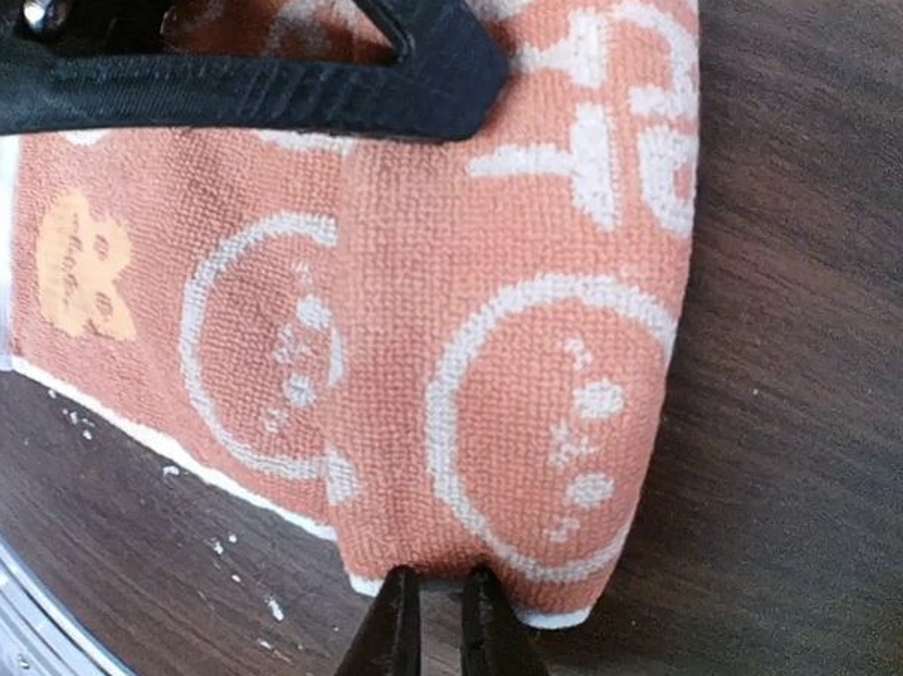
vertical offset of the orange towel at column 403, row 343 from the tool axis in the gripper frame, in cm? Format: JSON Use signs: + is down.
Answer:
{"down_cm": -5.2}
Sideways adjustment for the orange towel at column 403, row 343, in cm? Format: JSON Use signs: + is right.
Answer:
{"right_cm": -0.6}
How far forward is the orange towel at column 403, row 343, measured from the fingertips along where the gripper points, in cm? Format: JSON
Answer:
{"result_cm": 0.7}
